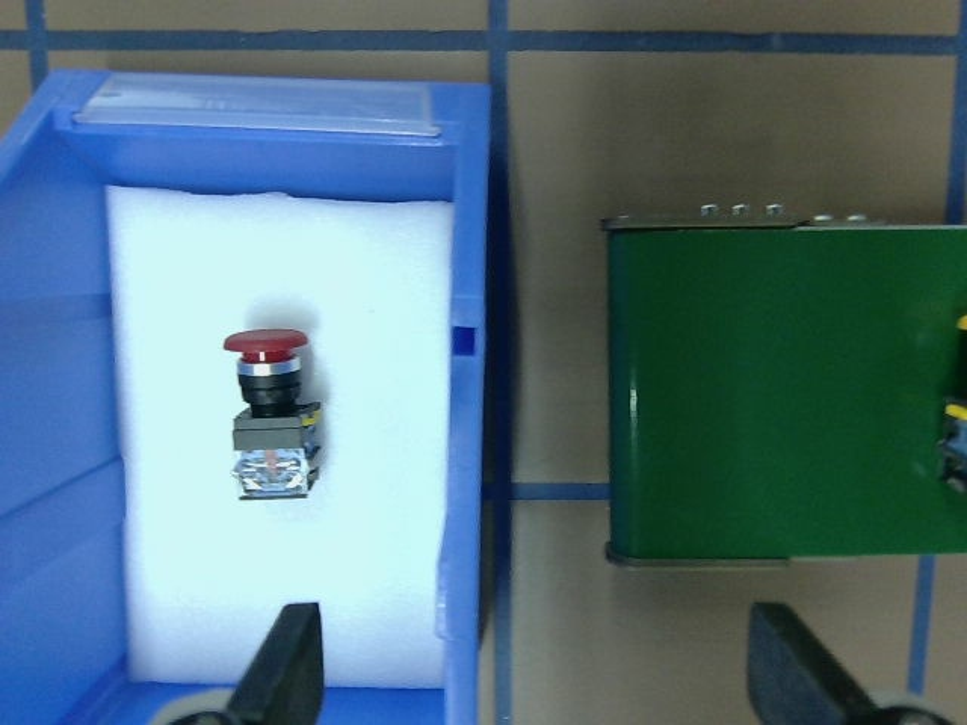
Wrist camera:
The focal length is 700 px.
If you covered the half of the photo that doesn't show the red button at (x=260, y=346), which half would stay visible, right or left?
left
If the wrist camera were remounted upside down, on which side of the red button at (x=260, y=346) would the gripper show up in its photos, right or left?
left
